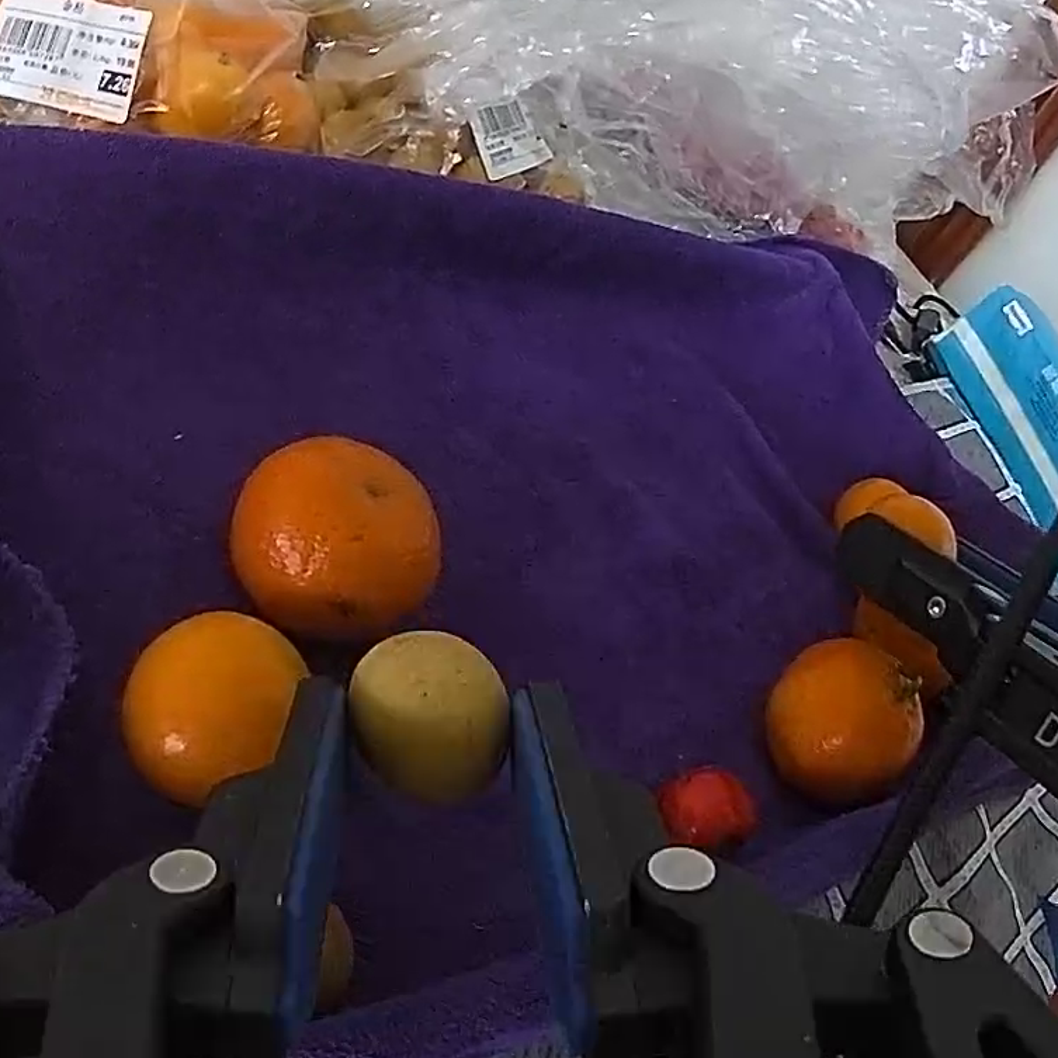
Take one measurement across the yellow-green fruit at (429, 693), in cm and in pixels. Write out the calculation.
Actual size ≈ 2.5 cm
Edge pixels: (429, 631), (429, 802)
Size in pixels = 802 - 631 = 171 px
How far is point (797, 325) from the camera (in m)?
0.316
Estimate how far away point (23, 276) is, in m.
0.183
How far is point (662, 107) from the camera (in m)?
0.291
